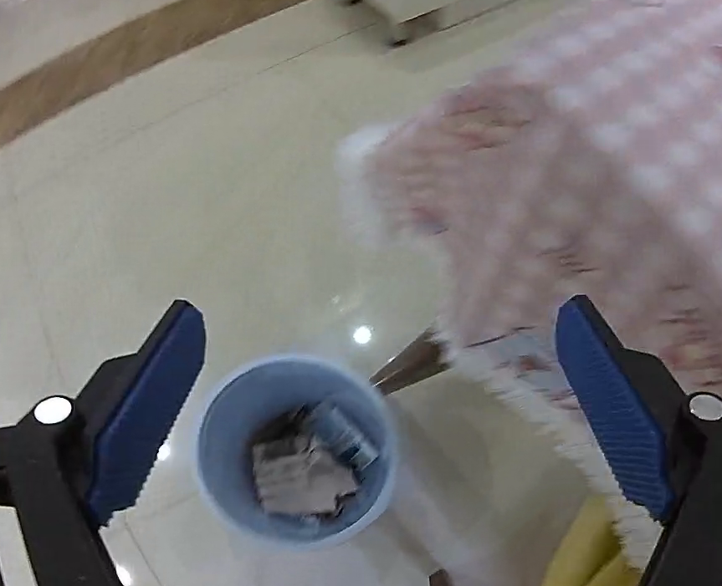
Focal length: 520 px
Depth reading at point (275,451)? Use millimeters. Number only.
737

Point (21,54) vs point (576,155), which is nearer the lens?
point (576,155)

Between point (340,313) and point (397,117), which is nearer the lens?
point (340,313)

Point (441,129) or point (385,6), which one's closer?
point (441,129)

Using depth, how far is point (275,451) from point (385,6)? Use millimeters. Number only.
991

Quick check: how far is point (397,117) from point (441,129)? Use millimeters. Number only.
859

